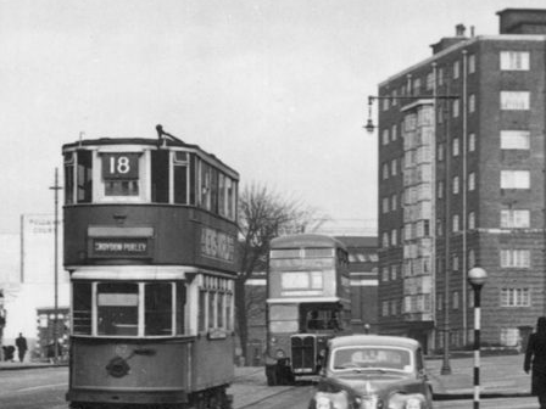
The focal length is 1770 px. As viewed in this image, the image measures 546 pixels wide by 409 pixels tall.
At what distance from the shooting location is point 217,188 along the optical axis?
31.6 meters

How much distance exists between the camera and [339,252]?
54014mm

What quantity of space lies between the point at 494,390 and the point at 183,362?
15.1 m

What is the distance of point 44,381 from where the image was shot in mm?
56954

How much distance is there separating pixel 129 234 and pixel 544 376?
27.8ft

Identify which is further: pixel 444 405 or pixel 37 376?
pixel 37 376

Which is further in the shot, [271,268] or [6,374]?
[6,374]

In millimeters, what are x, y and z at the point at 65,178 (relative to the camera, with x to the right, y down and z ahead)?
(-3404, -432, 28910)

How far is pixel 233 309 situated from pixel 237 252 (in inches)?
47.2

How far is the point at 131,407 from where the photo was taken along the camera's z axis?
29.1m

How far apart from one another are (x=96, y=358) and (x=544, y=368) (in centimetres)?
840

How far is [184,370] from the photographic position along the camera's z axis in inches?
1145

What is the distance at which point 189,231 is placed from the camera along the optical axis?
94.6 feet

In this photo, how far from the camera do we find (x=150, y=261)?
28.2 metres

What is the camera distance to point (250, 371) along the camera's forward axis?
7114cm

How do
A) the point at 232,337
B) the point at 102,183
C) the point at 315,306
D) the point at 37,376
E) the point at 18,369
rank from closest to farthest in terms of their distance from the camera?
the point at 102,183 < the point at 232,337 < the point at 315,306 < the point at 37,376 < the point at 18,369

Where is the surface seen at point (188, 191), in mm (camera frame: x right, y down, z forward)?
(-1380, -209, 28855)

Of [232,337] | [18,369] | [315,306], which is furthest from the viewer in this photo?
[18,369]

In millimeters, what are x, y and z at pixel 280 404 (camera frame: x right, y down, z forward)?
(182, 4599, 40622)

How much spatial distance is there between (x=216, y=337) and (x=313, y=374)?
2116cm

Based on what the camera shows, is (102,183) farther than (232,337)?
No

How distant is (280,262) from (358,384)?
100ft

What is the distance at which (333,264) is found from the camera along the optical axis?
52.9 metres
